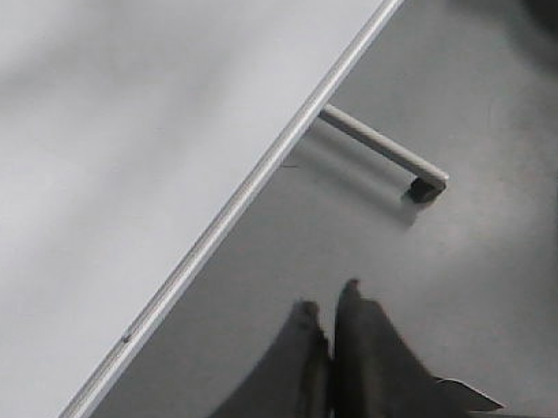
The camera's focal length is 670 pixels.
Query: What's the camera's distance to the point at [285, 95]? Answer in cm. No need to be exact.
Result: The estimated depth of the point at [285, 95] from the camera is 46 cm.
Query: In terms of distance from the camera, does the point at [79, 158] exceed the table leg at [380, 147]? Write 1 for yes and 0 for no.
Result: 0
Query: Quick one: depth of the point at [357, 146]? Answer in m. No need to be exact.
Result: The estimated depth of the point at [357, 146] from the camera is 1.35 m.
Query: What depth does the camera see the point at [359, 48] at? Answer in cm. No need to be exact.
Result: The estimated depth of the point at [359, 48] from the camera is 50 cm.
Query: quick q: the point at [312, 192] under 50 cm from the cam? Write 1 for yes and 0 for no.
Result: 0
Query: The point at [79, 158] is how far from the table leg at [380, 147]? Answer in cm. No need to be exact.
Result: Measured point to point, the table leg at [380, 147] and the point at [79, 158] are 96 cm apart.
